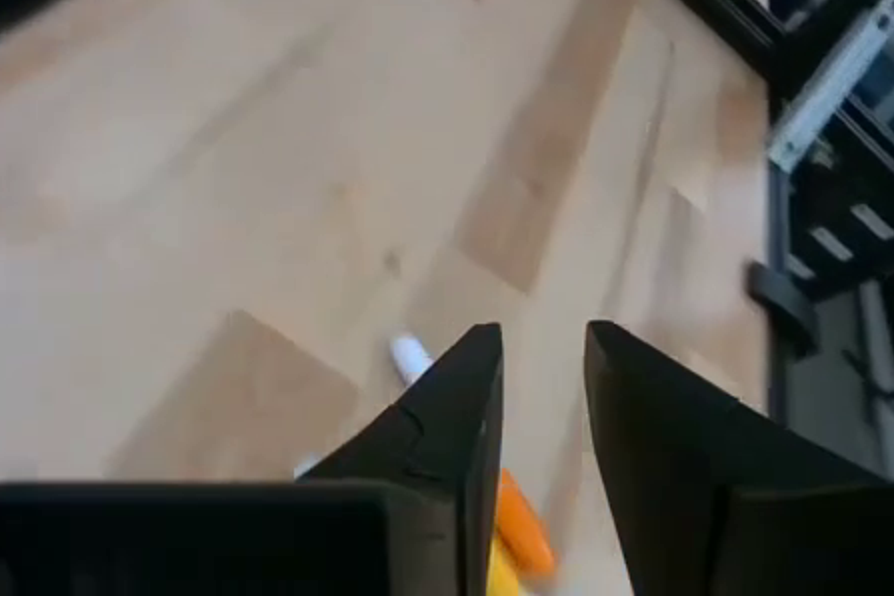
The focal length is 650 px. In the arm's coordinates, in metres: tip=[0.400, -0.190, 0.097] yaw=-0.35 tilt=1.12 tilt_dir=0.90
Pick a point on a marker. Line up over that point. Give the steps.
Marker: pixel (519, 525)
Going straight down, the gripper lands at: (321, 511)
Error right in the picture ≈ 0.060 m
Error up in the picture ≈ 0.003 m
Picture right, in the arm's axes = (cos(yaw), sin(yaw)) = (cos(-0.35), sin(-0.35)) = (0.939, -0.343)
Picture up, in the arm's axes = (-sin(yaw), cos(yaw)) = (0.343, 0.939)
Move = error right · picture right + error up · picture up = 0.060 · (0.939, -0.343) + 0.003 · (0.343, 0.939) = (0.057, -0.018) m
Target = tip + move = (0.400, -0.190) + (0.057, -0.018) = (0.457, -0.208) m
Distance to move = √(0.057² + (-0.018)²) = 0.060 m
Lined up before the move (within 0.02 m)? 0.060 ≥ 0.02, so no
